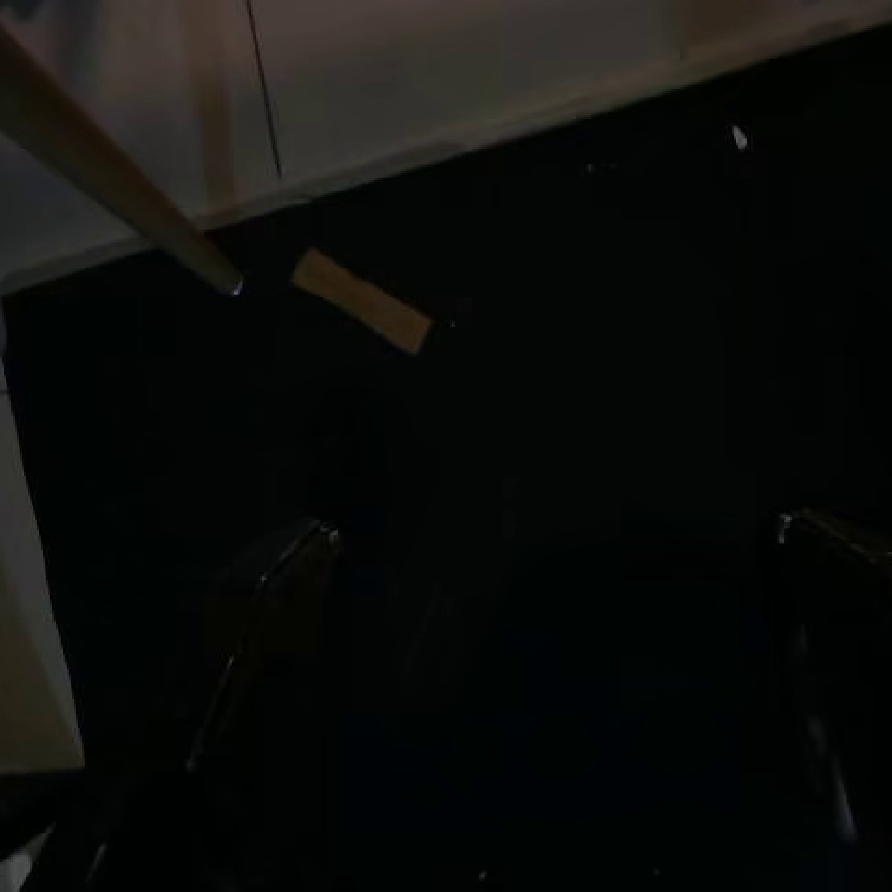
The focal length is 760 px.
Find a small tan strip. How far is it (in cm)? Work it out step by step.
Location: (400, 324)
Edges: (300, 264), (424, 339)
Apparent span = sqrt((424 - 300)**2 + (339 - 264)**2) = 145 px
Actual span ~ 14.3 cm
Distance = focal length * actual span / apparent span = 760 * 14.3 / 145 = 75.0 cm
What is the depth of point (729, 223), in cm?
63.4
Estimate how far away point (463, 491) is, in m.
0.70
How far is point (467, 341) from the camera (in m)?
0.69
